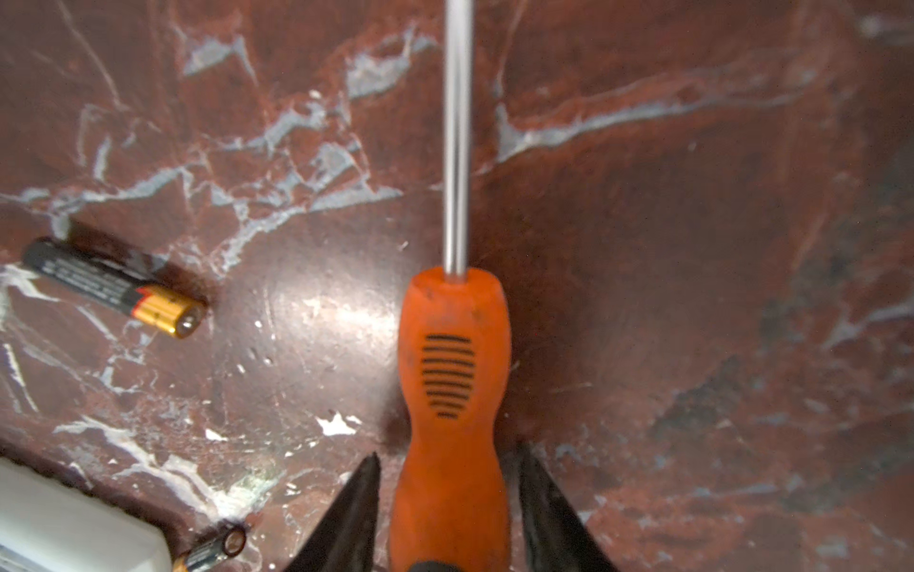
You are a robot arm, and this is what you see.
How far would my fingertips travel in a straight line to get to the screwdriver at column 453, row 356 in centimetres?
4.8 centimeters
